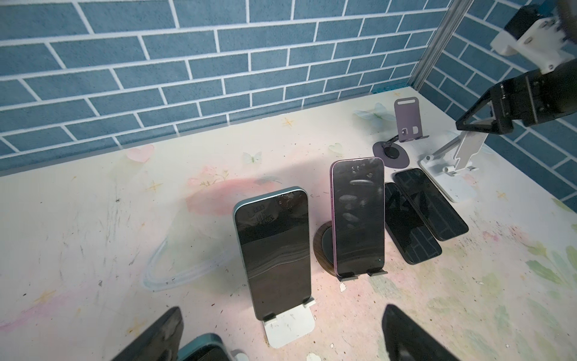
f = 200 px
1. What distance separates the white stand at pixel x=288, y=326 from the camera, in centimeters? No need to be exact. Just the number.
26
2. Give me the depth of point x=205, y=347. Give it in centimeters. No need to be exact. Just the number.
12
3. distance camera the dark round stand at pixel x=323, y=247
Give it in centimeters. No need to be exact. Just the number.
32
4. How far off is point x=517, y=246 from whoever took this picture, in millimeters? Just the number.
368
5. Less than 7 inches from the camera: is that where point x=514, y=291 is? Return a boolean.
False
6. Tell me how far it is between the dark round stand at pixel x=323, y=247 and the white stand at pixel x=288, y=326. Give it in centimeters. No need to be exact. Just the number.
12
